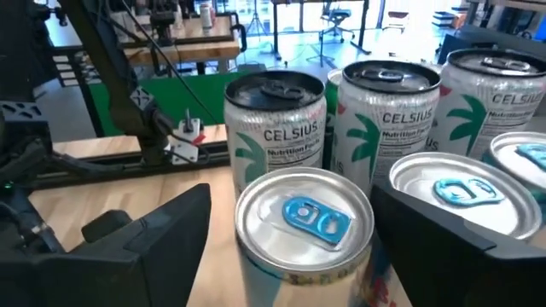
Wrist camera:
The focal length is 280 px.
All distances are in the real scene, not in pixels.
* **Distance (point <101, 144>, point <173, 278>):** 72.8 cm
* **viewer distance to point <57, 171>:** 57.1 cm
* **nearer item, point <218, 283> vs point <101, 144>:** Point <218, 283>
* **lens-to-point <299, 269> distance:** 8.6 cm
